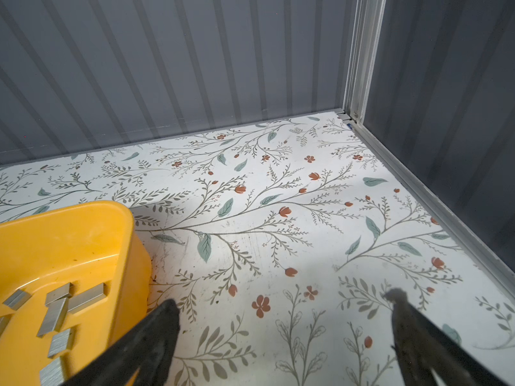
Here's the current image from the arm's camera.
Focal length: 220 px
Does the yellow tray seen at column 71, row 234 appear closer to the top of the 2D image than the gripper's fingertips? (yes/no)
Yes
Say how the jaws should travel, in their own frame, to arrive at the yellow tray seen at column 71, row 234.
8.0in to the left, then 1.7in down, then 4.2in forward
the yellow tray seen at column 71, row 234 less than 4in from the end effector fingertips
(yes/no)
No
